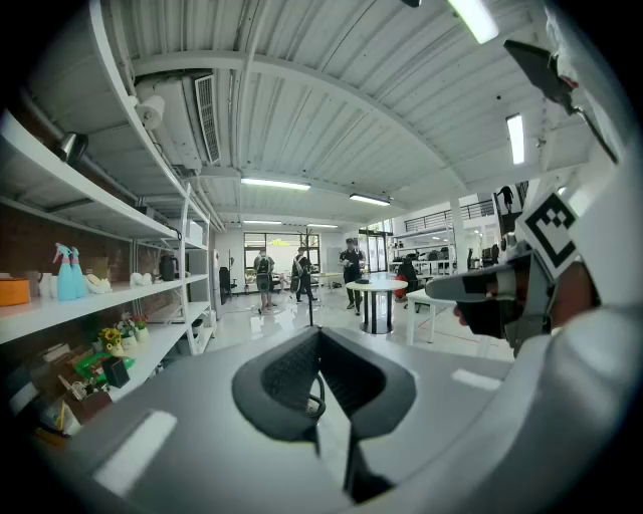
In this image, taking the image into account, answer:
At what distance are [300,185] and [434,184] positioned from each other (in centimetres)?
312.2

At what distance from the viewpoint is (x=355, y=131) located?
1.69 metres

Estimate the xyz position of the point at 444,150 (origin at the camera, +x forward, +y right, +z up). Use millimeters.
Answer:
(1776, 2055, 1781)

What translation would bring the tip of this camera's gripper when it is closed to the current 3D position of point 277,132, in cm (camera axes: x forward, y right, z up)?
(153.8, -56.6, 172.8)

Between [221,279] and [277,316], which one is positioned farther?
[221,279]

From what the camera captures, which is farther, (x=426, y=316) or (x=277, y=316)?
(x=277, y=316)

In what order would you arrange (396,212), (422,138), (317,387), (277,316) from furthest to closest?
1. (396,212)
2. (277,316)
3. (422,138)
4. (317,387)

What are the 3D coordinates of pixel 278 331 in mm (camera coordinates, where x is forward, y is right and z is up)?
(2325, -677, -1227)

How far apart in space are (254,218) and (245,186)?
5.839ft

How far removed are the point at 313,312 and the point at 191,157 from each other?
3.49 m

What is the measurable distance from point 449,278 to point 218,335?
9.423ft

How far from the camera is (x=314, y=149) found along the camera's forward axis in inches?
81.34

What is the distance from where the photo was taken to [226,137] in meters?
1.56

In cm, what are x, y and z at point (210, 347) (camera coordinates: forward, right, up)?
(163.2, -148.8, -123.2)

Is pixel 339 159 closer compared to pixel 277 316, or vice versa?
pixel 339 159

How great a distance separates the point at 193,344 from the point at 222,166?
8.809 ft

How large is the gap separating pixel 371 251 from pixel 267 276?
12.544 feet

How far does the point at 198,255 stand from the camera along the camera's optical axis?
2.56 m

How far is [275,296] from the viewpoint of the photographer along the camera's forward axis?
5.22 m

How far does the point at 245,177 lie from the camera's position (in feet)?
6.61

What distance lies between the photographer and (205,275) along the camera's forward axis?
1850 millimetres

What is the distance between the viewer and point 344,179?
2.99m

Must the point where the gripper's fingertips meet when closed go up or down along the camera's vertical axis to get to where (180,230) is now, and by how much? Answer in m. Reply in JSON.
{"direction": "up", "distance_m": 0.317}

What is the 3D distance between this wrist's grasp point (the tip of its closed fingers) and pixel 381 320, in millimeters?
2809

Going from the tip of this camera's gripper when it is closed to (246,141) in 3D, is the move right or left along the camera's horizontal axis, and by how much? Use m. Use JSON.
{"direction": "left", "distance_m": 1.039}

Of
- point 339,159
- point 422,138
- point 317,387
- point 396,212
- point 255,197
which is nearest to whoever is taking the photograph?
point 317,387

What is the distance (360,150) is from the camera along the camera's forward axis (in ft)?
6.82
